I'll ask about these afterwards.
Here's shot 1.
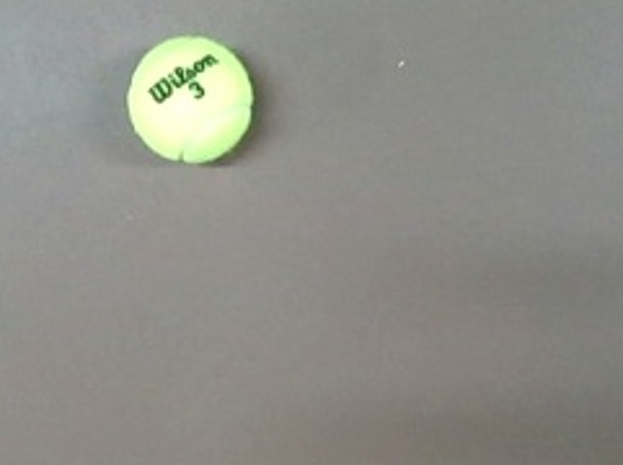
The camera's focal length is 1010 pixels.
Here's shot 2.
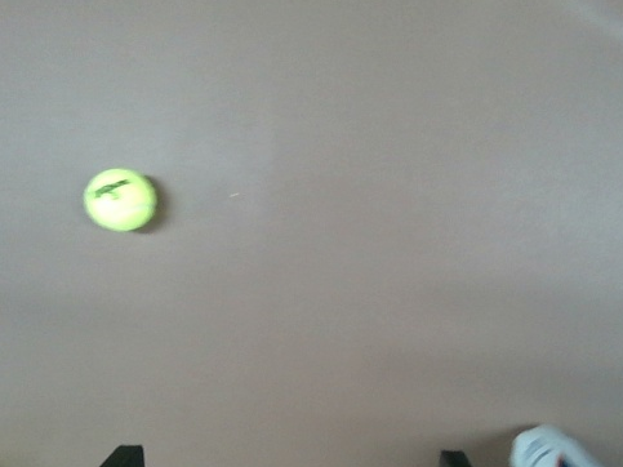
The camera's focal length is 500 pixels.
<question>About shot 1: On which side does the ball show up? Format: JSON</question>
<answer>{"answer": "left"}</answer>
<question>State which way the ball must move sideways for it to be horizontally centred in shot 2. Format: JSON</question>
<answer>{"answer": "right"}</answer>
